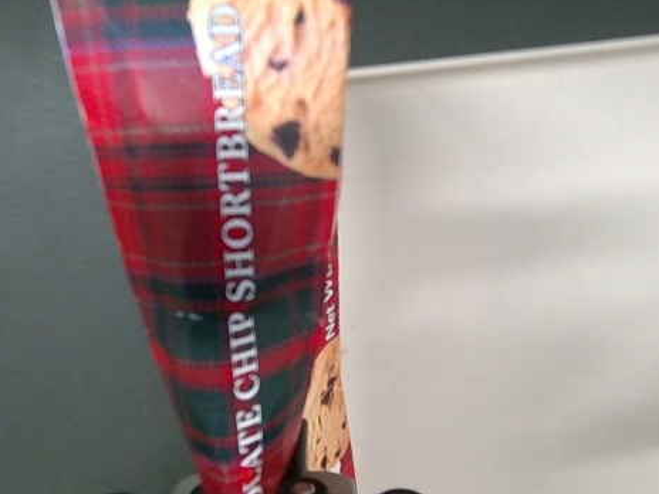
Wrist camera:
So how far away from us is the point at (x=279, y=338) in this picture? [millimeters] Just the number. 95
At which pixel can you see the red cookie box, and how far away, in millimeters? (x=232, y=257), 86 mm
